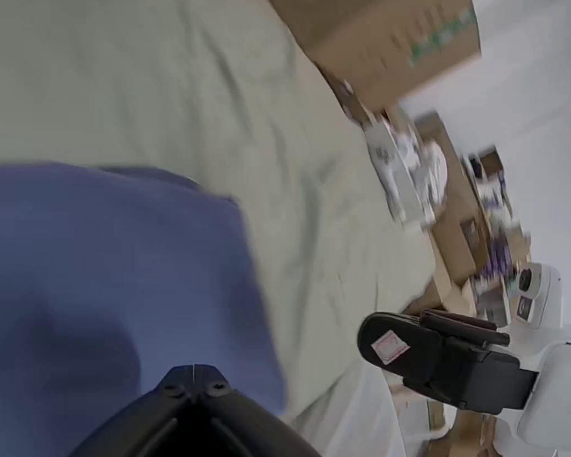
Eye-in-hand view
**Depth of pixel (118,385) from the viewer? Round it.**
~13 centimeters

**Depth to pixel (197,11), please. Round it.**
~38 centimeters

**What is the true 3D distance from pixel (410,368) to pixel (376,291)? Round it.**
~31 centimeters

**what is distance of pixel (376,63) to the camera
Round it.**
~84 centimeters

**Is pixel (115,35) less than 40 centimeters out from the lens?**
yes

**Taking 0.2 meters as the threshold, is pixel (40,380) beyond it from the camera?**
no

